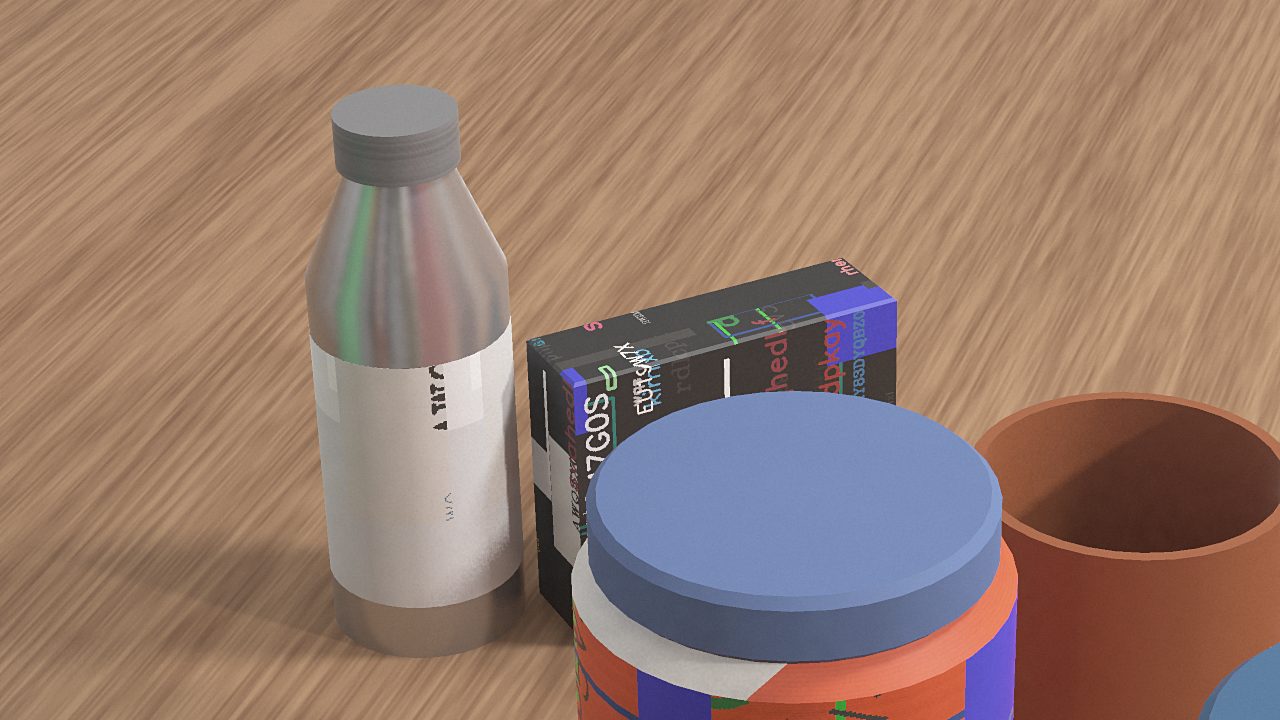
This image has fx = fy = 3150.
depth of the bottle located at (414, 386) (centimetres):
75.2
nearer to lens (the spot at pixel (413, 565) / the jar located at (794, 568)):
jar located at (794, 568)
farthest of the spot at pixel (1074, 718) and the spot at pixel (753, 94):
spot at pixel (753, 94)
